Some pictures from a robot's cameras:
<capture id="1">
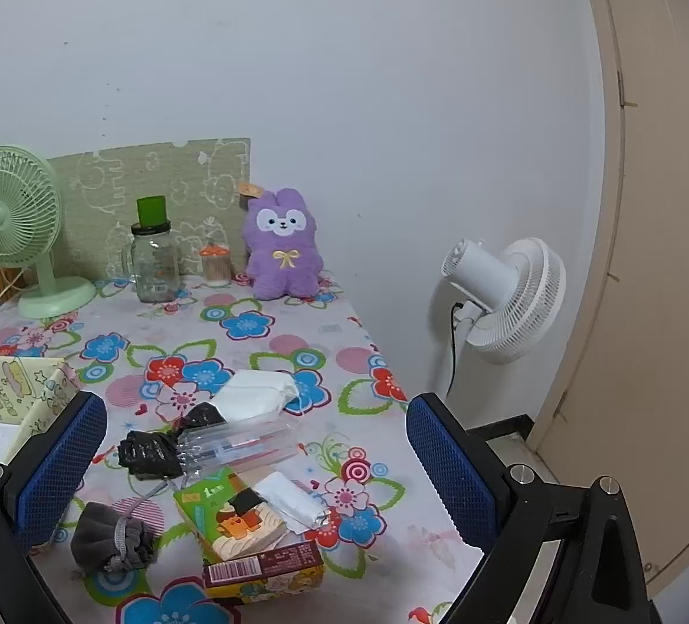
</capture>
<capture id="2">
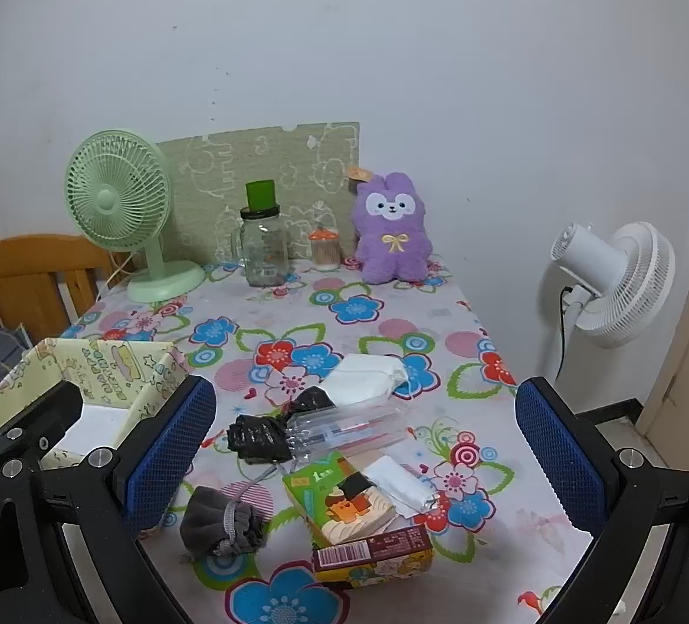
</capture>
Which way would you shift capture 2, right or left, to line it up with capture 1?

Left.

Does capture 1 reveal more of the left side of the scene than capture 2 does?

No.

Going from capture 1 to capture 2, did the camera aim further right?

No.

